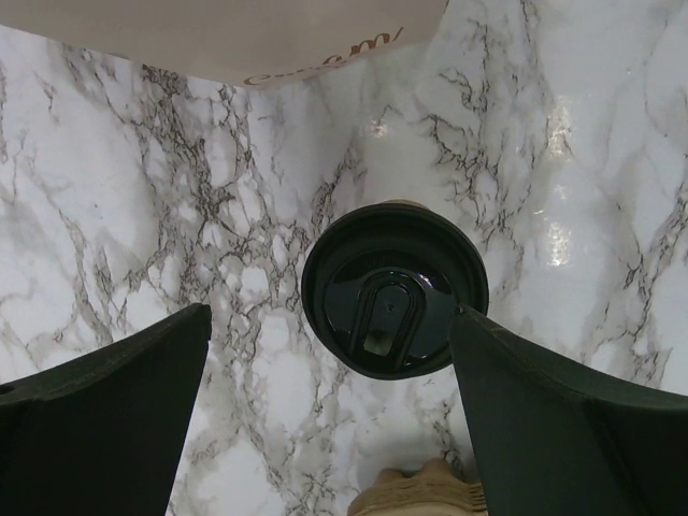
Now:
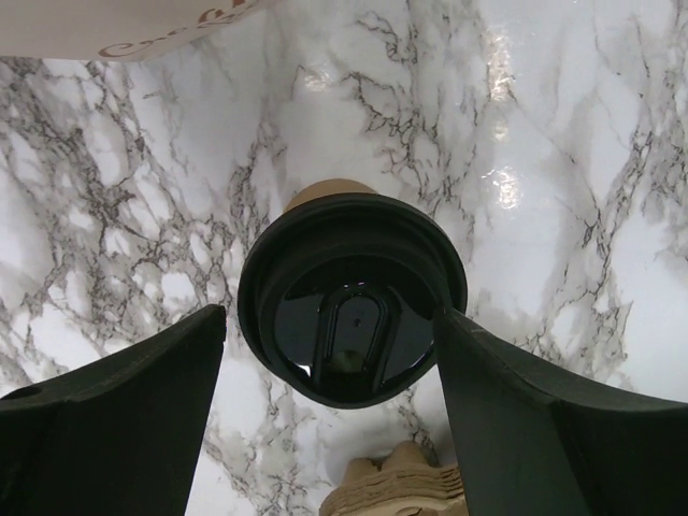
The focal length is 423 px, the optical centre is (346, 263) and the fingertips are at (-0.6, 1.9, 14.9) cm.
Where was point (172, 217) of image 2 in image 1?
[261, 219]
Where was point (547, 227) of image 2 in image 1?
[591, 265]
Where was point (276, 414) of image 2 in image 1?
[320, 412]
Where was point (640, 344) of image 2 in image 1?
[679, 388]
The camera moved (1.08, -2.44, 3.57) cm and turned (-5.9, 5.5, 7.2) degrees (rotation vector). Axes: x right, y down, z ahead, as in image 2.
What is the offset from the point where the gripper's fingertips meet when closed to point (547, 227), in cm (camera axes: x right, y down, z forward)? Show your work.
Same point in image 1: (591, 265)
Lens distortion: small
Without the rotation = (591, 265) rotated by (5.9, -5.5, -7.2) degrees = (537, 195)
Shift in y = 195 − 227 = -32 px
Pixels from centre = 195 − 263 = -68 px
Depth = (focal length × move down − pixels from centre × move ahead) / shift = (423 × (-2.44) − (-68) × 3.57) / (-32) = (-1032.12 − (-242.76)) / (-32) = -789.36 / (-32) = 24.7 cm
Right of the camera = (x − centre x) × depth / focal length = (547 − 346) × 24.7 / 423 = 11.7 cm
Down from the camera = (y − centre y) × depth / focal length = (227 − 263) × 24.7 / 423 = -2.1 cm
From the fingertips = (right, down, depth) − fingertips = (11.7, -2.1, 24.7) − (-0.6, 1.9, 14.9) = (12.3, -4.0, 9.8) cm
Between the fingers? no
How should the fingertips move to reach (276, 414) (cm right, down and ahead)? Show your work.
Same point in image 1: (320, 412)
Lens distortion: small
Without the rotation = (320, 412) rotated by (5.9, -5.5, -7.2) degrees = (296, 370)
Shift in y = 370 − 414 = -44 px
Pixels from centre = 370 − 263 = 107 px
Depth = (focal length × move down − pixels from centre × move ahead) / shift = (423 × (-2.44) − 107 × 3.57) / (-44) = (-1032.12 − 381.99) / (-44) = -1414.11 / (-44) = 32.1 cm
Right of the camera = (x − centre x) × depth / focal length = (276 − 346) × 32.1 / 423 = -5.3 cm
Down from the camera = (y − centre y) × depth / focal length = (414 − 263) × 32.1 / 423 = 11.5 cm
From the fingertips = (right, down, depth) − fingertips = (-5.3, 11.5, 32.1) − (-0.6, 1.9, 14.9) = (-4.7, 9.6, 17.2) cm
Between the fingers? no
